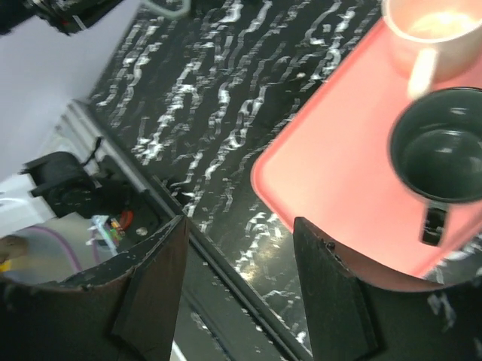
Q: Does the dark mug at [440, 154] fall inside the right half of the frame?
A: yes
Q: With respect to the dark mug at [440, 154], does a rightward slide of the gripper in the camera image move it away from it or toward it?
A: toward it
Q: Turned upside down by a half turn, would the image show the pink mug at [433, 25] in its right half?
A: no
